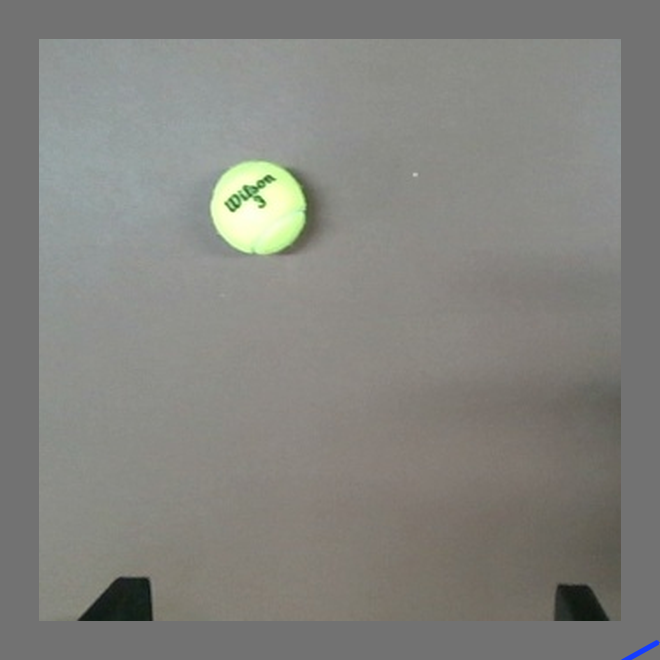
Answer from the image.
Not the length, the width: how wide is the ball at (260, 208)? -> 7.1 cm
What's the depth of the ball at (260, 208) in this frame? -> 48.7 cm
